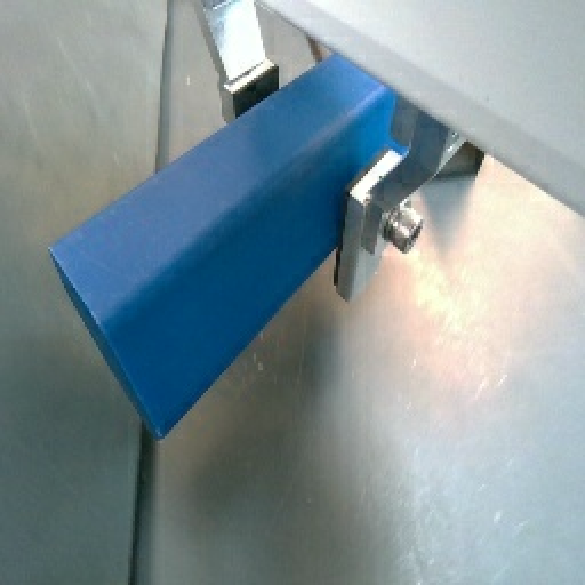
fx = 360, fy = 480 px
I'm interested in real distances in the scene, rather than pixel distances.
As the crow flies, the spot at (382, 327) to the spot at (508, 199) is 5.2 inches.
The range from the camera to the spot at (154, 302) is 3.6 inches.
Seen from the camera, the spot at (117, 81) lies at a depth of 9.6 inches.
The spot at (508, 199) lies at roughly 9.7 inches from the camera.
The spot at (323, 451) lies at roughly 6.2 inches from the camera.
